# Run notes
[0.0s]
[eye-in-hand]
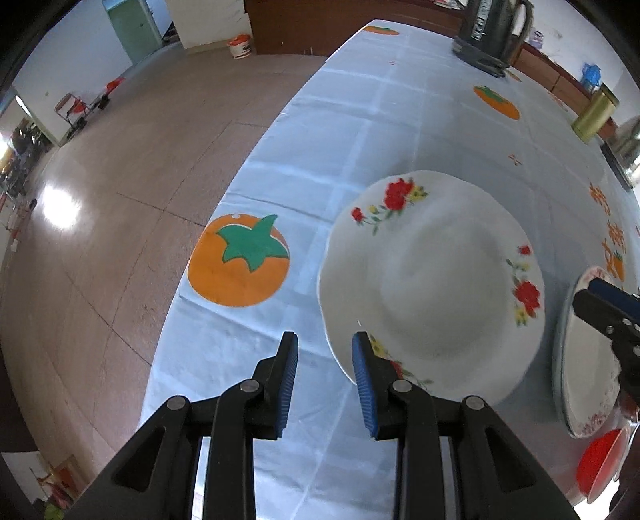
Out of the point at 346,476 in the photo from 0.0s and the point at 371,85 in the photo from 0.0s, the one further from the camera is the point at 371,85 in the photo from 0.0s.
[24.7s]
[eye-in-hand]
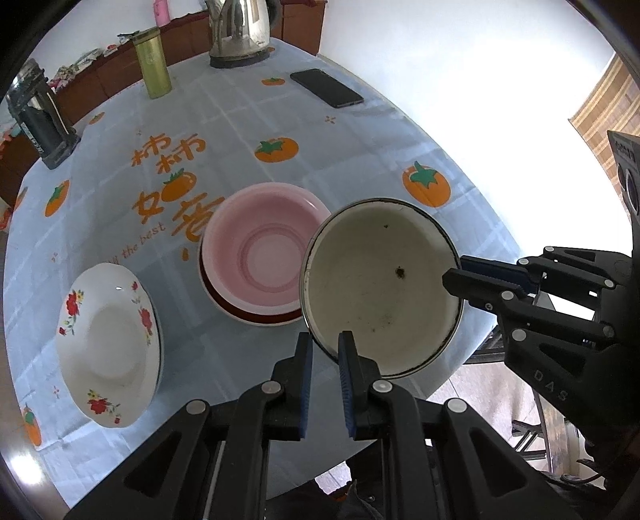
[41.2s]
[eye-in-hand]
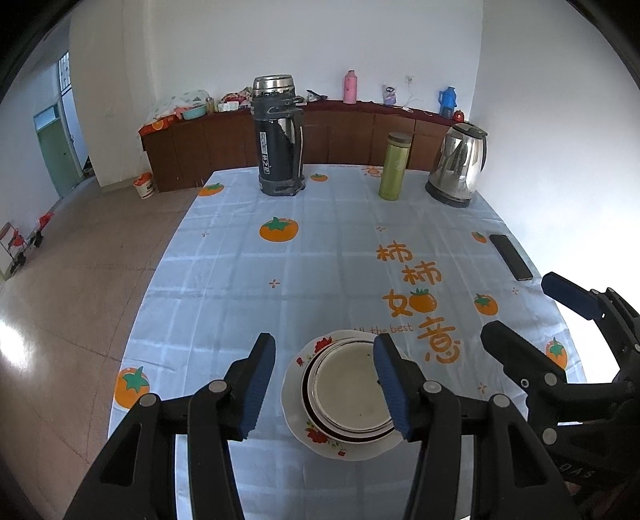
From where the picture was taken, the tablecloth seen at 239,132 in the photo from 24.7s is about 32 cm away.
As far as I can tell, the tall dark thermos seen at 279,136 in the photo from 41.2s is 52 cm from the camera.
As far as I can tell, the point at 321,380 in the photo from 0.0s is 16 cm from the camera.
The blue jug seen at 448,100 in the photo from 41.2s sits 183 cm from the camera.
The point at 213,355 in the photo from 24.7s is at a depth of 22 cm.
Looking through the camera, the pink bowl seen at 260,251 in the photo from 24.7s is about 25 cm away.
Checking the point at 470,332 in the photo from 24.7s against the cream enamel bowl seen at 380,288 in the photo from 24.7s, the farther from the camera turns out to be the point at 470,332 in the photo from 24.7s.
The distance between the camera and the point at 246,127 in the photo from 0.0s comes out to 135 cm.
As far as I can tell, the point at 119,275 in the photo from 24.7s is 19 cm from the camera.
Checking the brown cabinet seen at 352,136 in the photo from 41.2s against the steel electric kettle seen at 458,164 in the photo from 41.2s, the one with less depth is the steel electric kettle.
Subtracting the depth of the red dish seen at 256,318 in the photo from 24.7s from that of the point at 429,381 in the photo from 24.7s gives 6 cm.
